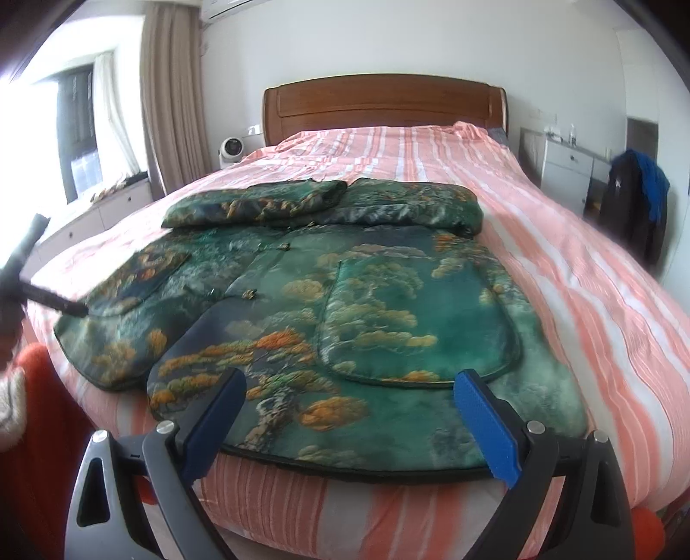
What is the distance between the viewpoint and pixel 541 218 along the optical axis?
47.6cm

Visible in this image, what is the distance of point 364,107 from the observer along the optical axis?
1.591 meters

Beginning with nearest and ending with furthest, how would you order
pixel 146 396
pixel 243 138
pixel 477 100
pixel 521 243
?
pixel 146 396, pixel 521 243, pixel 477 100, pixel 243 138

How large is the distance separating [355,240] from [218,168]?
101.90 inches

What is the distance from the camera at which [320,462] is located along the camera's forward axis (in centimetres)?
11.1

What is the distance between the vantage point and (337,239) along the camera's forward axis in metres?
0.316

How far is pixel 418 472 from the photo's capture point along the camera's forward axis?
0.103m

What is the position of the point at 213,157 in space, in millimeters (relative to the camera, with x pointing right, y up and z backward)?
(-1354, 1409, -2183)

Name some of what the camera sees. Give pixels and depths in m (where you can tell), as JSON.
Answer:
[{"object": "headboard", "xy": [384, 104], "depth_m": 1.549}, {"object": "window", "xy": [78, 125]}, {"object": "bed", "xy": [561, 259], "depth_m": 0.337}, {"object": "padded green jacket", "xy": [345, 302], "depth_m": 0.211}]

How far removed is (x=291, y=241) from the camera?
328 mm

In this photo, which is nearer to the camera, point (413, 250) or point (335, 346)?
point (335, 346)

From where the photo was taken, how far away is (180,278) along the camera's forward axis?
26.8 cm

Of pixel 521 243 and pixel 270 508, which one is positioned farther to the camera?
pixel 521 243

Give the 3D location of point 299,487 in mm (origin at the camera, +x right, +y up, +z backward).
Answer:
(-28, -117, -128)

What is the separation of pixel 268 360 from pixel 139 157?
283.1 cm

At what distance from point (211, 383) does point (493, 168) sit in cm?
141.5

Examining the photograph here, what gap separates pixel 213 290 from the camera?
0.240 meters

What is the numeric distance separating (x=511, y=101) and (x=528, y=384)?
2.367 metres
